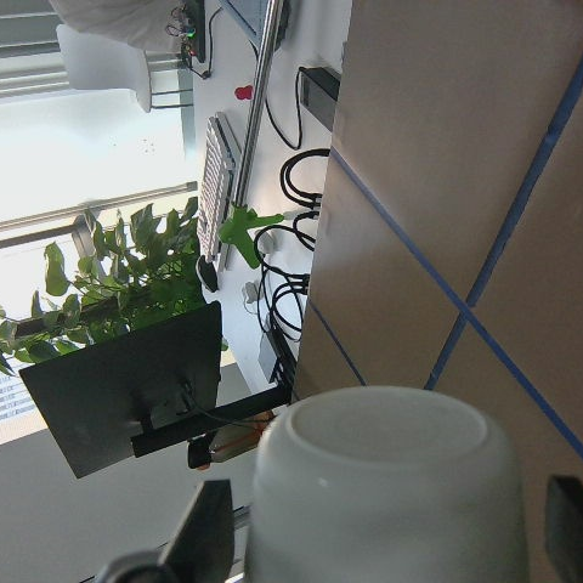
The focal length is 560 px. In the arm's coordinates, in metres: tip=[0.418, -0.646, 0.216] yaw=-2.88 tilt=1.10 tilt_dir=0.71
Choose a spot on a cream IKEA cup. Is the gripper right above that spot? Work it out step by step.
Cream IKEA cup: at (385, 485)
Spot straight below the gripper: (385, 494)
Offset right in the image: about 0.024 m
Offset up in the image: about 0.035 m
Image right, in the arm's axes = (cos(yaw), sin(yaw)) = (cos(-2.88), sin(-2.88)) = (-0.966, -0.259)
Image up, in the arm's axes = (-sin(yaw), cos(yaw)) = (0.259, -0.966)
Move = offset right * image right + offset up * image up = 0.024 * (-0.966, -0.259) + 0.035 * (0.259, -0.966) = (-0.014, -0.040) m
Goal = tip + move = (0.418, -0.646) + (-0.014, -0.040) = (0.404, -0.686) m
Length of the move = sqrt((-0.014)^2 + (-0.040)^2) = 0.042 m
Lined up (within 0.02 m)? 0.042 >= 0.02, so no
